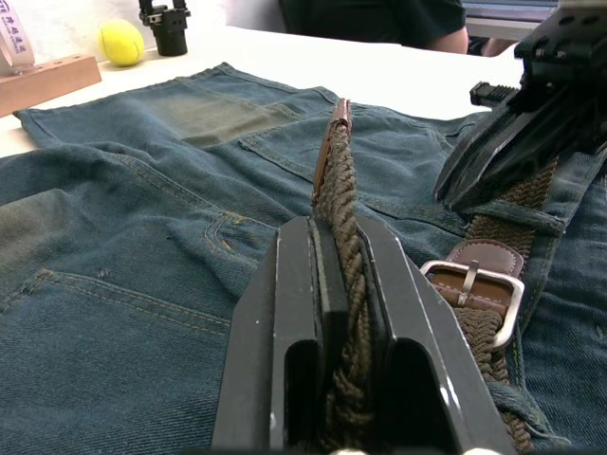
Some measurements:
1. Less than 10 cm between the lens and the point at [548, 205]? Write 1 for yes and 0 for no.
0
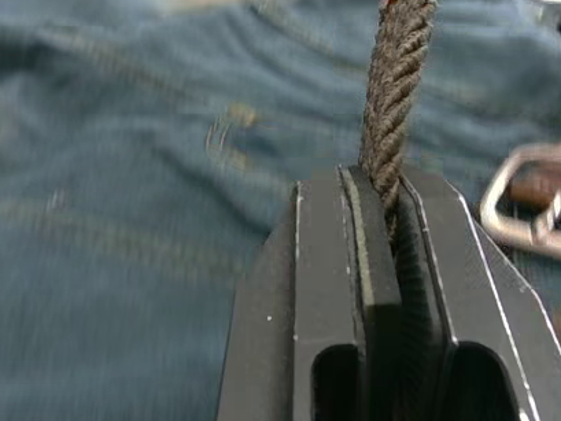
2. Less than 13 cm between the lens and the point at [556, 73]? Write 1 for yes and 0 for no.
0
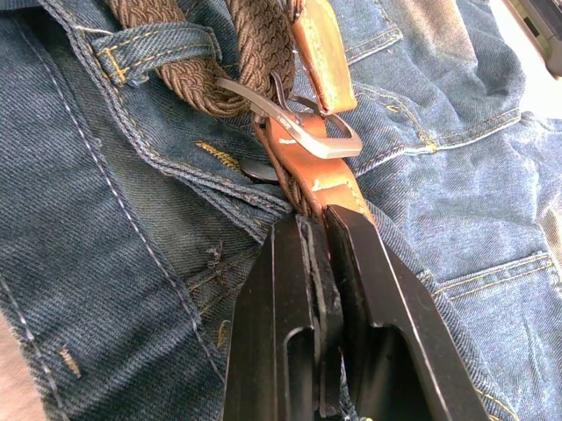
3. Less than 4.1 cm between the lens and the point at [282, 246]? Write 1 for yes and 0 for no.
0
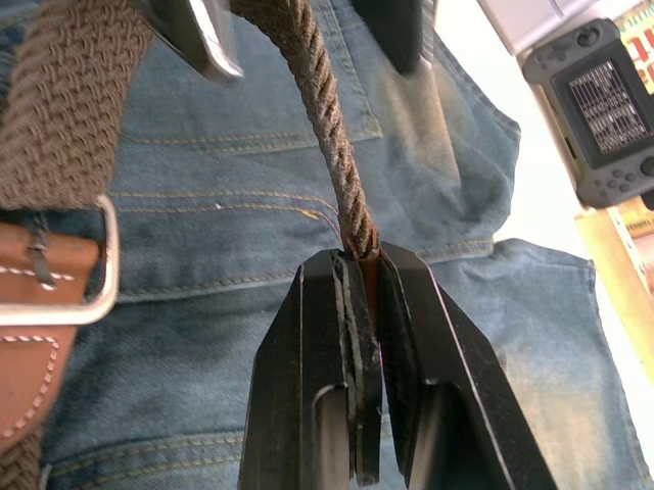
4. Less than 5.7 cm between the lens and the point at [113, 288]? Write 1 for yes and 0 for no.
0
